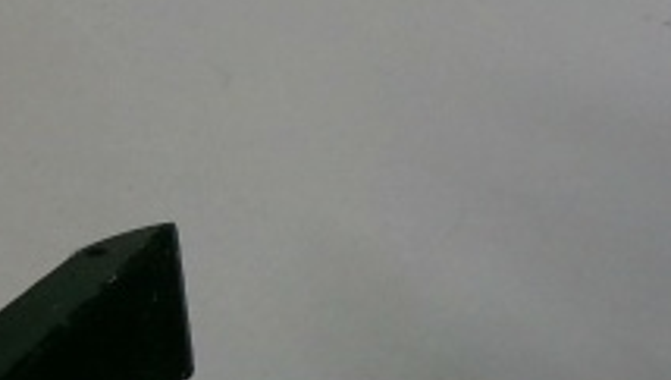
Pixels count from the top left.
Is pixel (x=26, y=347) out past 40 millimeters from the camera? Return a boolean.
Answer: True
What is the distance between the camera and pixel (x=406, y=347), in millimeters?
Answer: Approx. 132 millimeters
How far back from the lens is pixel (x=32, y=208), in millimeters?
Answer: Approx. 175 millimeters
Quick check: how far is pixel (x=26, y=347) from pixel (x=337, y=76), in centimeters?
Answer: Approx. 12.6 centimeters
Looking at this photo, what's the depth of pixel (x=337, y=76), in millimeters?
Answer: Approx. 181 millimeters
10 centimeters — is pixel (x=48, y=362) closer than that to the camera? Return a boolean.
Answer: True
